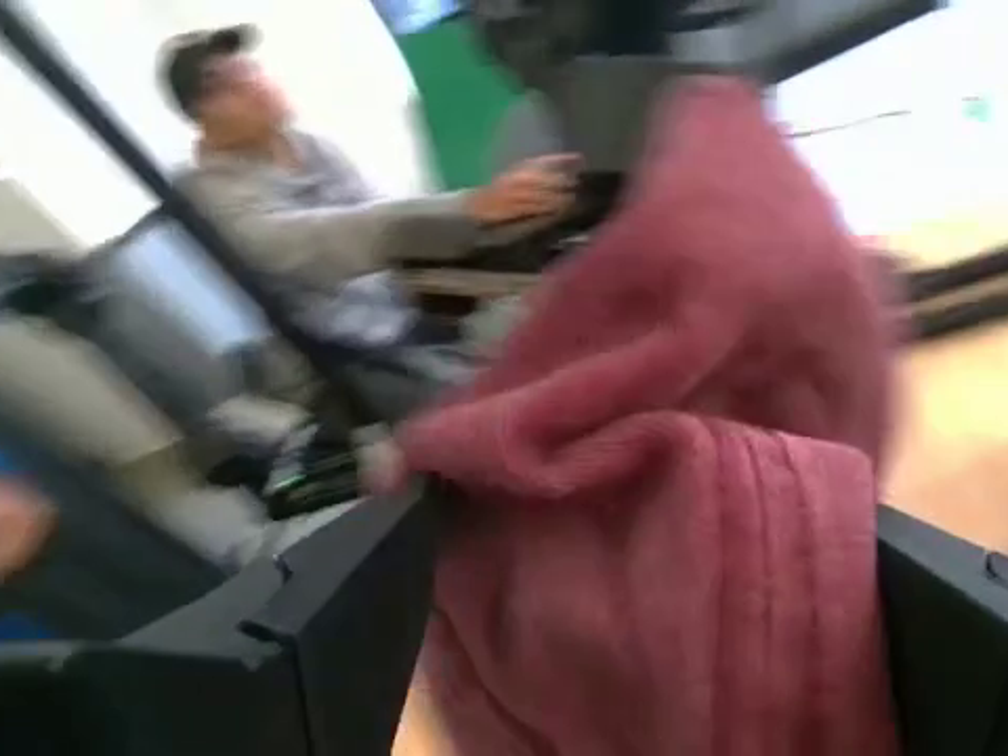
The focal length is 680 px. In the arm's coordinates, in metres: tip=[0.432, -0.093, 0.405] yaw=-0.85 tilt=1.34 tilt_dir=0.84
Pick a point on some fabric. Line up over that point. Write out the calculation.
Fabric: pixel (731, 652)
Where the gripper would land: (620, 496)
Offset right in the picture ~ 0.013 m
Offset up in the picture ~ -0.032 m
Picture right, in the arm's axes = (cos(yaw), sin(yaw)) = (cos(-0.85), sin(-0.85)) = (0.660, -0.751)
Picture up, in the arm's axes = (-sin(yaw), cos(yaw)) = (0.751, 0.660)
Move = offset right * picture right + offset up * picture up = 0.013 * (0.660, -0.751) + (-0.032) * (0.751, 0.660) = (-0.015, -0.031) m
New position = tip + move = (0.432, -0.093) + (-0.015, -0.031) = (0.417, -0.124) m
Length of the move = sqrt((-0.015)**2 + (-0.031)**2) = 0.034 m
Already lined up (within 0.02 m)? 0.034 >= 0.02, so no
